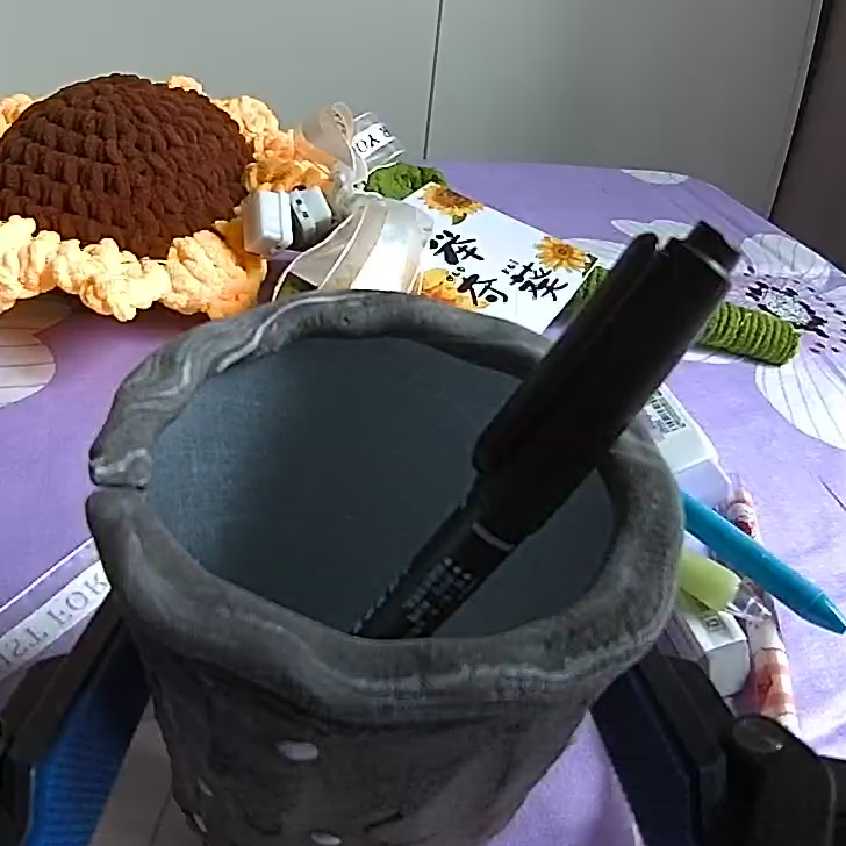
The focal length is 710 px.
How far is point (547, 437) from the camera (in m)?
0.080
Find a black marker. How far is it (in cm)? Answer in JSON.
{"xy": [568, 410], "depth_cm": 7.8}
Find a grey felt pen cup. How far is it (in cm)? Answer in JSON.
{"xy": [278, 458], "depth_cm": 11.2}
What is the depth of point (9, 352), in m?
0.263
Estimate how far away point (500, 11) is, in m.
0.619
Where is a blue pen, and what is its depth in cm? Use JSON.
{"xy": [730, 547], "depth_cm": 18.7}
